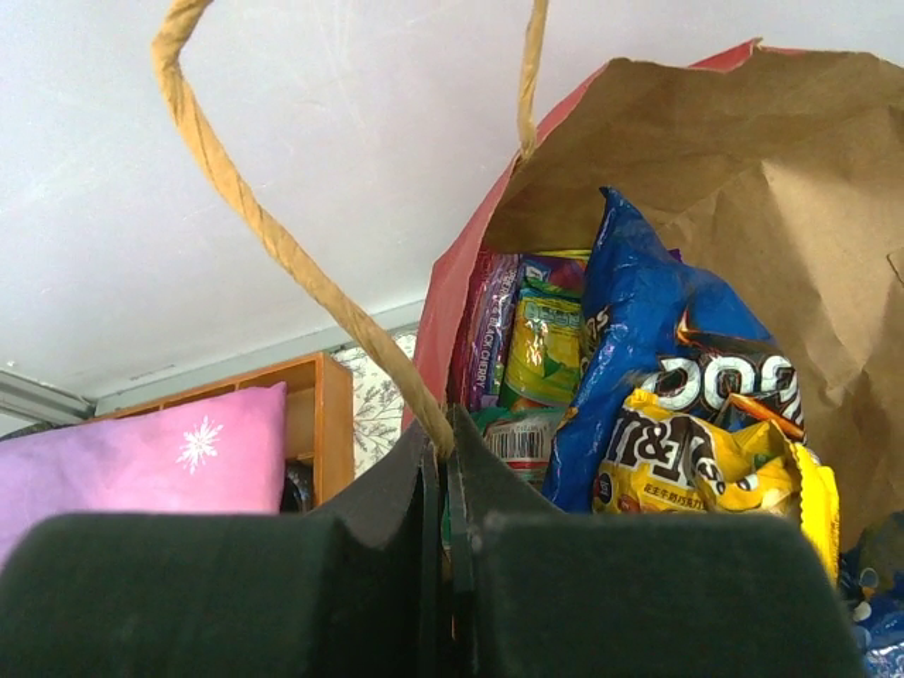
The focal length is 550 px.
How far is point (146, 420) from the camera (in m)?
0.438
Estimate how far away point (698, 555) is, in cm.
3.3
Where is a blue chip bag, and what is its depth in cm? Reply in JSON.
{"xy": [670, 332], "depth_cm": 24.0}
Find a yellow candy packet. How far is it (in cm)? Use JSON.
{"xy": [670, 462], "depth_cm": 19.5}
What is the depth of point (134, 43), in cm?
27.7
